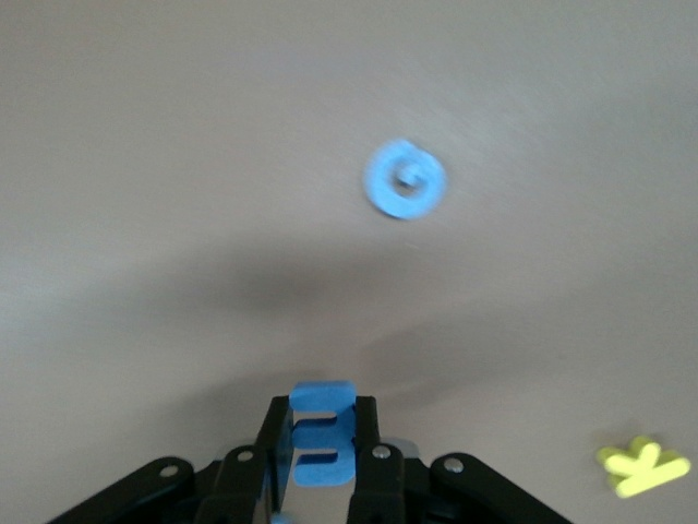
Relative to the camera, the surface at (x=19, y=367) sits at a depth of 188 mm.
Along the camera's viewing axis, the bare brown table at (x=164, y=164) is 177 mm out.
The vector from the bare brown table at (x=164, y=164) to the surface at (x=280, y=328) has a length of 85 mm.
Taking depth into account, the surface at (x=527, y=30) and the surface at (x=527, y=382) are 148 mm apart.
